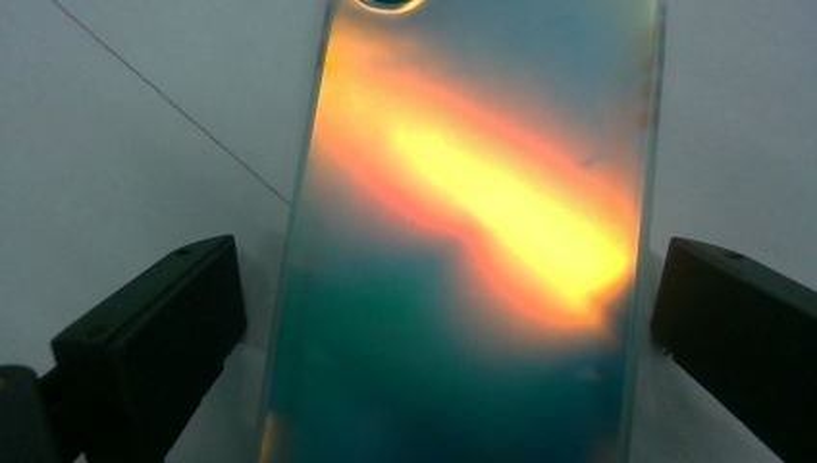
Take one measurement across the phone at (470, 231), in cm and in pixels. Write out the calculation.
Physical size ≈ 8.0 cm
Endpoints: (291, 216), (638, 246)
Size in pixels = √((638 − 291)² + (246 − 216)²) = 348 px
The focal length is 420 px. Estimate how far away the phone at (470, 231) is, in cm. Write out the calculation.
Distance from the camera = focal length × physical size ÷ size in pixels = 420 × 8.0 ÷ 348 = 9.7 cm
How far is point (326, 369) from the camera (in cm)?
8.4
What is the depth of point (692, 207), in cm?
9.6
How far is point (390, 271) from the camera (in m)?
0.086
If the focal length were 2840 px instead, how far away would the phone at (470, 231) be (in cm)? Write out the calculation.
Distance from the camera = focal length × physical size ÷ size in pixels = 2840 × 8.0 ÷ 348 = 65.3 cm
